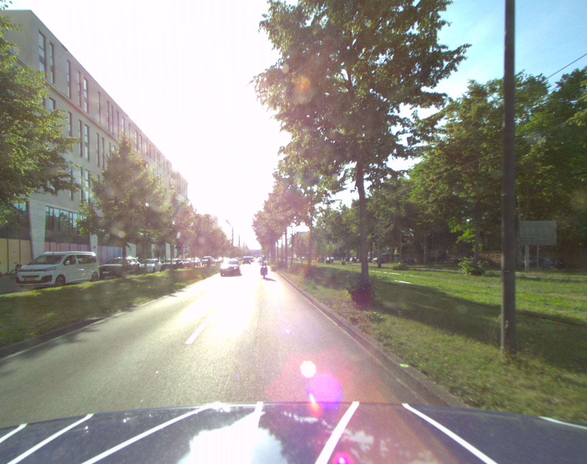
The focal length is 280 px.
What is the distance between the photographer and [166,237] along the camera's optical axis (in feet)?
85.3

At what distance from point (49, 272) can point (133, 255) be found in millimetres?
36151

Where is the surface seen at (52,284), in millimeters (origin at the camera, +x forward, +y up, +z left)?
(12693, -2629, 12180)

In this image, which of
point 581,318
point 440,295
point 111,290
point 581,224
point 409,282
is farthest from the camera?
point 581,224

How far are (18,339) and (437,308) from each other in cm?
1061

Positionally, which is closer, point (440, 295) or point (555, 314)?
point (555, 314)

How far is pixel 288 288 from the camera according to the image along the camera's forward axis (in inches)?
596

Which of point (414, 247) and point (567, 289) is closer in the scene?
point (567, 289)

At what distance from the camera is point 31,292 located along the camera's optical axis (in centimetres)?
1246

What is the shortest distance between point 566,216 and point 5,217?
5927cm

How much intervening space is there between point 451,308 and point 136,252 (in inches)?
1961

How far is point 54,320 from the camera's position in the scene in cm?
690

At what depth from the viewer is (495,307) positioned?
892 cm

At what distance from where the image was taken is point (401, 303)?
9.60 m

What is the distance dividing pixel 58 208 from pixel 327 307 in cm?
3336

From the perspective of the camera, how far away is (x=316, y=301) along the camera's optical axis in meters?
9.36

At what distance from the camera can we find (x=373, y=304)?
8.13 meters

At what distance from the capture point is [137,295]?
1205 cm

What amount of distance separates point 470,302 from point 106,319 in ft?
37.0

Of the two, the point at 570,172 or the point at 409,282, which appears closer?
the point at 409,282

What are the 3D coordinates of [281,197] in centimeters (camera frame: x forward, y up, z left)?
(1712, 196, 88)

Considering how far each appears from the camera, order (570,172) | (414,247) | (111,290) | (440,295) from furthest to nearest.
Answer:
(414,247), (570,172), (111,290), (440,295)

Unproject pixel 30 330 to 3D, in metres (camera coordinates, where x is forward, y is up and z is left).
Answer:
(5.75, -2.28, 6.22)
